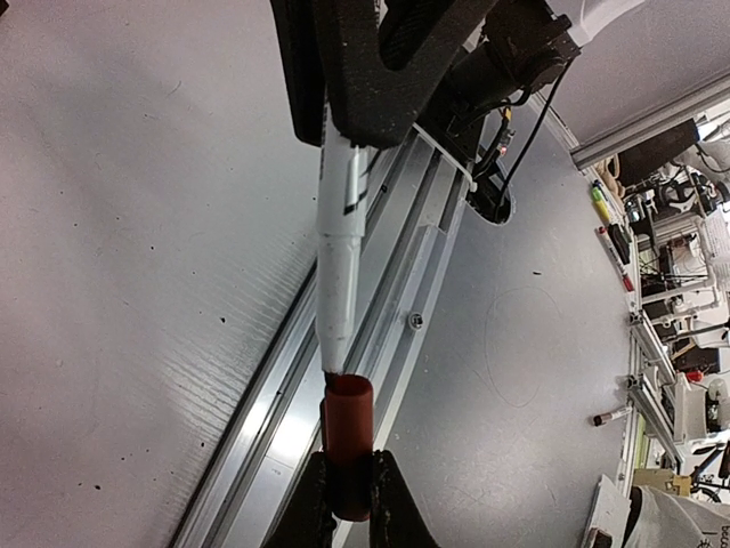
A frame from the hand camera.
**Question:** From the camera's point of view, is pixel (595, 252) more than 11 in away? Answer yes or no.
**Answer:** yes

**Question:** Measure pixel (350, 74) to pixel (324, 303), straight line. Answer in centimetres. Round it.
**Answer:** Roughly 4 cm in a straight line.

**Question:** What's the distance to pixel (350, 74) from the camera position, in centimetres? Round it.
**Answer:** 6 cm, roughly.

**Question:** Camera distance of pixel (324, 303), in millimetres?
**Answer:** It's about 79 mm away.

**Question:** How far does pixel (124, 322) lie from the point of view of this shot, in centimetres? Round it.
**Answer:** That's 18 cm.

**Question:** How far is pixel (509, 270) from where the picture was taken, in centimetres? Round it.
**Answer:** 35 cm.

